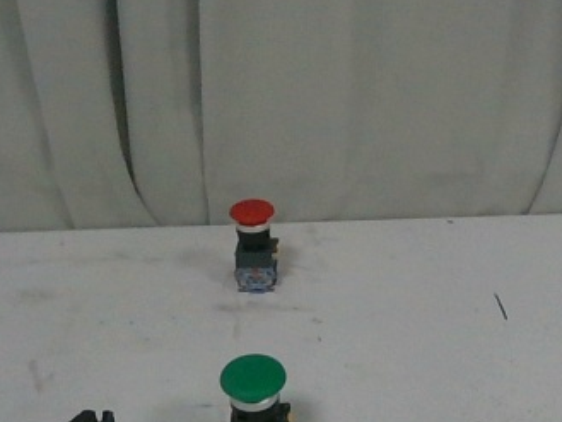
Of the pair the spot at (356, 16) and the spot at (108, 185), the one farther out is the spot at (108, 185).
Of the pair the spot at (520, 81) and the spot at (180, 400), the one farther out is the spot at (520, 81).
Of the pair the spot at (7, 327) and the spot at (453, 176), the one farther out is the spot at (453, 176).
The distance from the camera to the spot at (193, 45) is 0.61 m.
The spot at (453, 176) and the spot at (520, 81) sit about 0.11 m from each other.
The distance of the spot at (108, 185) from the spot at (180, 400) is about 0.28 m.
Between the spot at (356, 16) and the spot at (193, 45), the distance is 0.14 m.
